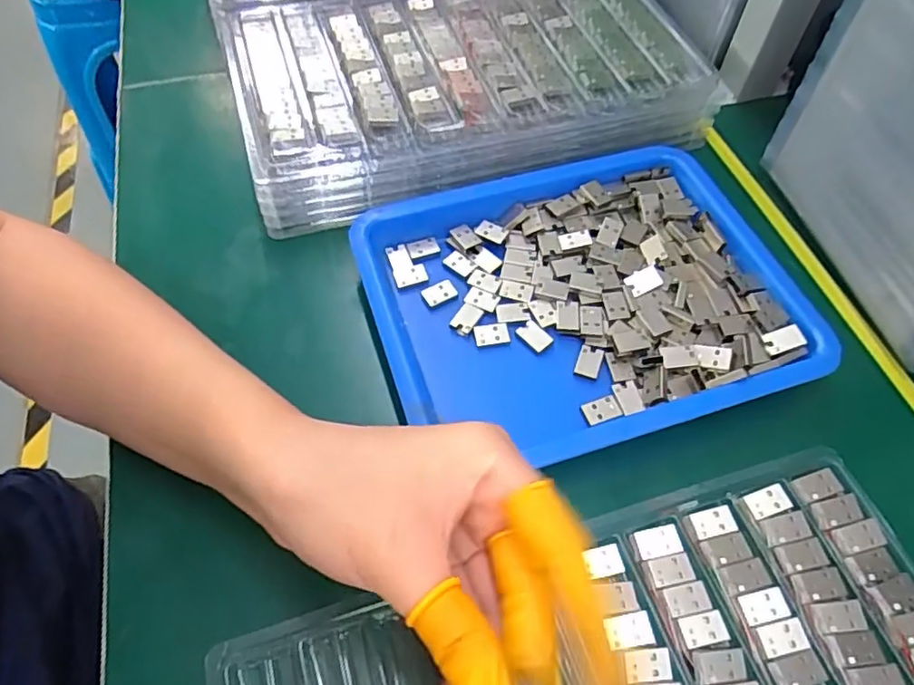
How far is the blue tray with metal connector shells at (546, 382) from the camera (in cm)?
33.2
